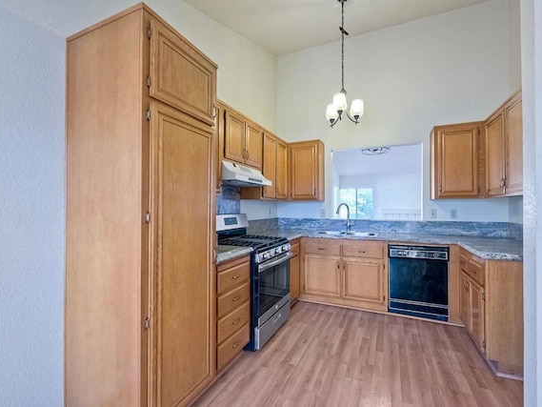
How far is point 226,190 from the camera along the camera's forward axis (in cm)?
305

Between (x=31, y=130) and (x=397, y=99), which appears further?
(x=397, y=99)

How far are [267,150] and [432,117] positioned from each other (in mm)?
2225

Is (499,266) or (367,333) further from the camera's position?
(367,333)

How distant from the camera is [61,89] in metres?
1.52

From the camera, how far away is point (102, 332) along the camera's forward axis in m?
1.39

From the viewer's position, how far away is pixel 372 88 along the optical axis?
3.61 m

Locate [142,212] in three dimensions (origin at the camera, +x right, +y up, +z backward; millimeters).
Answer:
(-635, -43, -1284)

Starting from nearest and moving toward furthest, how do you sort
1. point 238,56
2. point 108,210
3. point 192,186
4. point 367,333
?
1. point 108,210
2. point 192,186
3. point 367,333
4. point 238,56

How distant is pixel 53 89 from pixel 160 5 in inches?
59.7

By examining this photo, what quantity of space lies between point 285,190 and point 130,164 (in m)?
2.59

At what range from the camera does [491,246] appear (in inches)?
91.1

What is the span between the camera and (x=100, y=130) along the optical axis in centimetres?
139

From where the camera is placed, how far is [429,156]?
331 cm

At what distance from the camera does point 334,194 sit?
12.9ft

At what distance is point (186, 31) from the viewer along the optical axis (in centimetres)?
269

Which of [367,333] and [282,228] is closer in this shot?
[367,333]

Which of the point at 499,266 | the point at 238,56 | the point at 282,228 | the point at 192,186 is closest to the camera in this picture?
the point at 192,186

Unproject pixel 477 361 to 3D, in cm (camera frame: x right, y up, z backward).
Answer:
(174, -133, -209)

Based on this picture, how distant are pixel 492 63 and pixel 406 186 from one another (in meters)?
1.76

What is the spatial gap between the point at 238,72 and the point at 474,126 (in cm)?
294

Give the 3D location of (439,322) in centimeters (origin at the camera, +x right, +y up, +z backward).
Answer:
(187, -132, -278)

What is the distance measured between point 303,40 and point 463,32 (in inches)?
81.0
